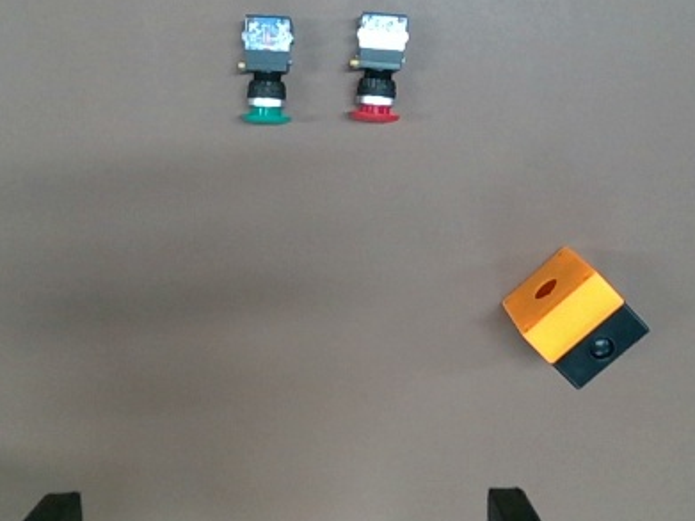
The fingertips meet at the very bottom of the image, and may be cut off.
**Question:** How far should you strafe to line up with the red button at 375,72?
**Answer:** 0.048 metres right

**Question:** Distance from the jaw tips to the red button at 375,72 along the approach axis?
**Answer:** 0.372 metres

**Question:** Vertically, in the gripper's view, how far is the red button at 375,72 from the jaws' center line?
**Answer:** 0.152 metres up

